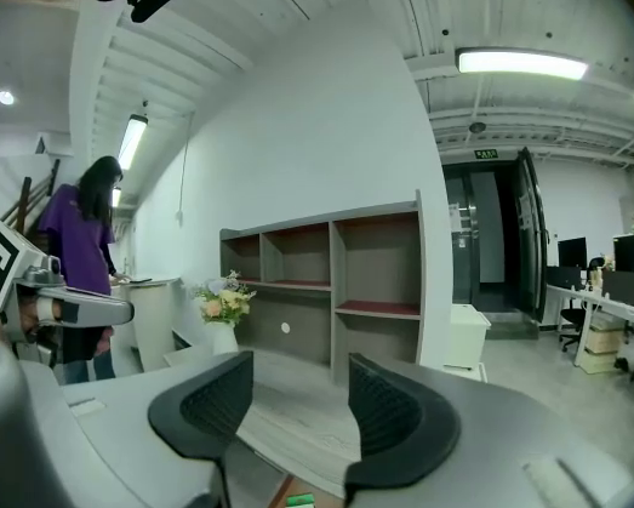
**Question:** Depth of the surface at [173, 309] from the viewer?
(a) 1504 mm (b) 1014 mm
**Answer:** (a) 1504 mm

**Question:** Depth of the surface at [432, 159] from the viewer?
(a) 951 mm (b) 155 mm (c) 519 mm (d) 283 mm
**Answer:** (c) 519 mm

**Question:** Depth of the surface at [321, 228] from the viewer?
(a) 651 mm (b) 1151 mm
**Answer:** (a) 651 mm

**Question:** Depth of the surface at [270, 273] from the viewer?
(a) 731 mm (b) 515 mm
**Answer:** (a) 731 mm

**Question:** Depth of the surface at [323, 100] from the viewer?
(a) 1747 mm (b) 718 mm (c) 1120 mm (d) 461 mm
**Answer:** (b) 718 mm

